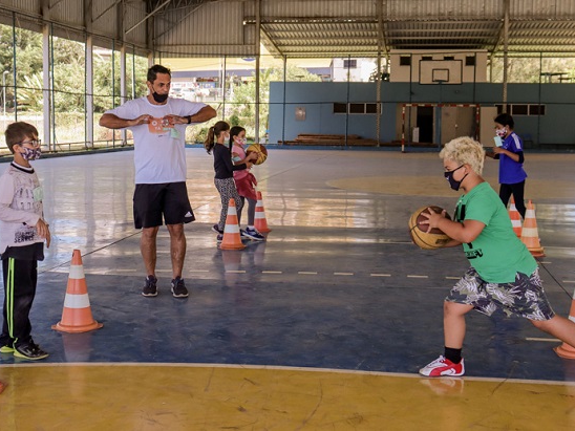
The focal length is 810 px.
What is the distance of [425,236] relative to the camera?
5.14 meters

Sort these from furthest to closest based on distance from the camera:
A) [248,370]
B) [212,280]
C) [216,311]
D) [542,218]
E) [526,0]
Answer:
[526,0]
[542,218]
[212,280]
[216,311]
[248,370]

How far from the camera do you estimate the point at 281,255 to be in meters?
10.5

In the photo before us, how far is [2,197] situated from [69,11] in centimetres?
3896

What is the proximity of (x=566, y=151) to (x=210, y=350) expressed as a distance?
153 ft

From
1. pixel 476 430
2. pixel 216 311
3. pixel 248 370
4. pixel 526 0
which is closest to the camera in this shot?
pixel 476 430

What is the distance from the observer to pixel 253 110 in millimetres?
64756

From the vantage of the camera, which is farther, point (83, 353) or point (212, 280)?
point (212, 280)

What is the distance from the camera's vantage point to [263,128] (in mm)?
61914

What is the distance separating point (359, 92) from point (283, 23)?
685 cm

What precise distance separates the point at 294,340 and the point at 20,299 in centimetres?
208

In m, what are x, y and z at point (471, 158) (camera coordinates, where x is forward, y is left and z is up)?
(5.06, -1.13, 0.35)

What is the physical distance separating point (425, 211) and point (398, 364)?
1243mm

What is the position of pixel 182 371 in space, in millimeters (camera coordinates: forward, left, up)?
(5457, 711, -1055)

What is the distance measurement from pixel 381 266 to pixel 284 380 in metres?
4.58

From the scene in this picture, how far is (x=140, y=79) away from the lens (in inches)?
2494

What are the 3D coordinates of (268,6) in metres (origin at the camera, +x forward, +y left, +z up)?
(51.43, 1.23, 13.22)

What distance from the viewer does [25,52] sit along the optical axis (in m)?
58.1

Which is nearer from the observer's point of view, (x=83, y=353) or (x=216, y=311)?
(x=83, y=353)

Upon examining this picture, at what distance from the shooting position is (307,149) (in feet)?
169

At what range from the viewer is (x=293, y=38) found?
54.7 m

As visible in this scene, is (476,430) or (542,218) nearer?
(476,430)

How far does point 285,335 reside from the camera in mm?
6469
